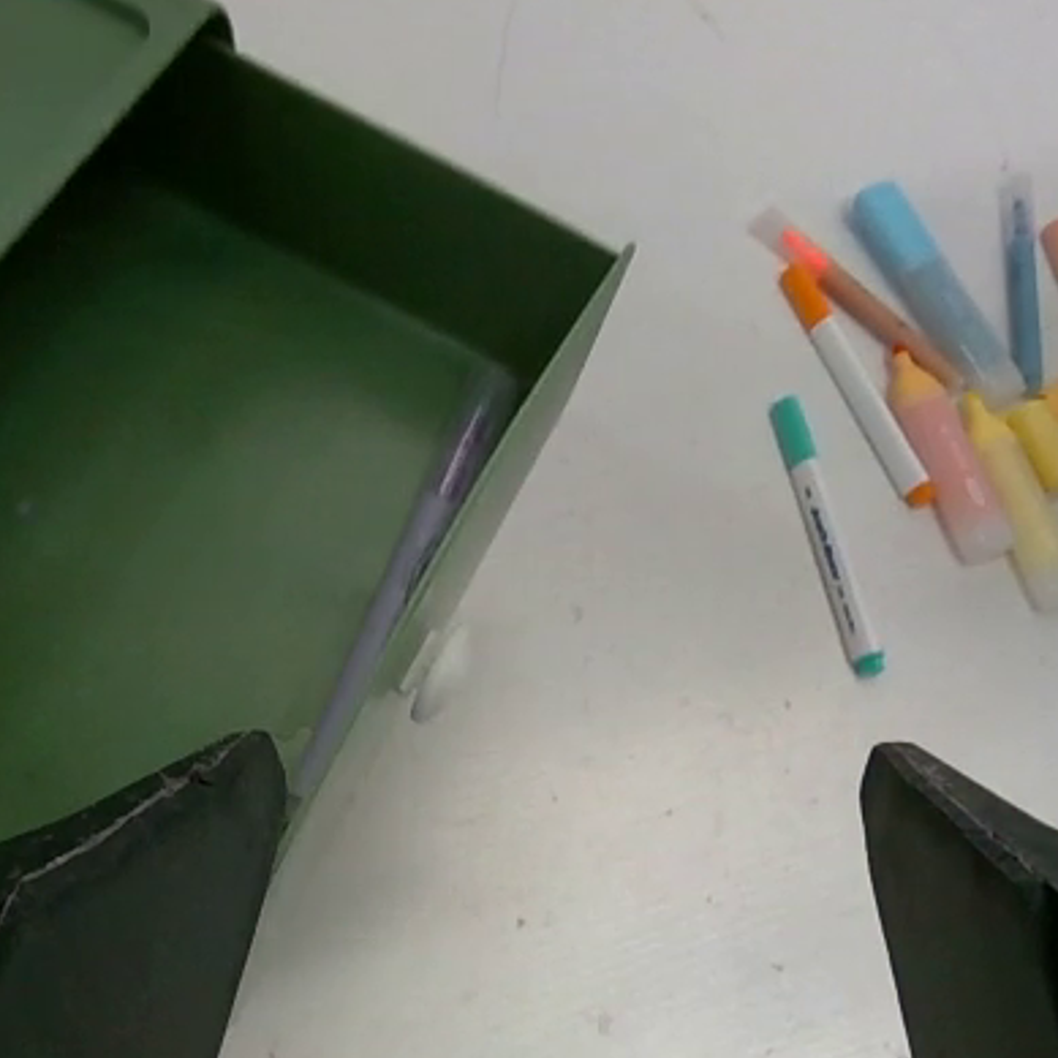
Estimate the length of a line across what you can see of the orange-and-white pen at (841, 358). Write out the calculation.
True size ≈ 12.3 cm
Edge pixels: (789, 266), (925, 505)
Size in the image = √((925 - 789)² + (505 - 266)²) = 275 px
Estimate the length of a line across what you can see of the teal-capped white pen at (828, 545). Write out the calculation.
True size ≈ 12.2 cm
Edge pixels: (781, 401), (871, 675)
Size in the image = √((871 - 781)² + (675 - 401)²) = 288 px
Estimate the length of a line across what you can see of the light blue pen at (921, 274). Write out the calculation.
True size ≈ 11.7 cm
Edge pixels: (866, 191), (1007, 404)
Size in the image = √((1007 - 866)² + (404 - 191)²) = 255 px
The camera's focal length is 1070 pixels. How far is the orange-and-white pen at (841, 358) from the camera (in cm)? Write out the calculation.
Distance = focal length · true size / size in the image = 1070 · 12.3 / 275 = 47.9 cm
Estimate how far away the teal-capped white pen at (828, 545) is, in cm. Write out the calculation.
Distance = focal length · true size / size in the image = 1070 · 12.2 / 288 = 45.3 cm
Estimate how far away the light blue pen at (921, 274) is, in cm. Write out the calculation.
Distance = focal length · true size / size in the image = 1070 · 11.7 / 255 = 49.1 cm
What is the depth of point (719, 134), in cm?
49.9
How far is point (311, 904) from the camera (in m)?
0.365
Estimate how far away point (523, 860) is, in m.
0.382
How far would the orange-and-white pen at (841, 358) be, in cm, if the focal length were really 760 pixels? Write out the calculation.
Distance = focal length · true size / size in the image = 760 · 12.3 / 275 = 34.0 cm
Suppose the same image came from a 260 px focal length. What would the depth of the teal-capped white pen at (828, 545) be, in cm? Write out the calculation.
Distance = focal length · true size / size in the image = 260 · 12.2 / 288 = 11.0 cm
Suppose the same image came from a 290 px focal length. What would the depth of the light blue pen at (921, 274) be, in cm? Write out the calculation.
Distance = focal length · true size / size in the image = 290 · 11.7 / 255 = 13.3 cm
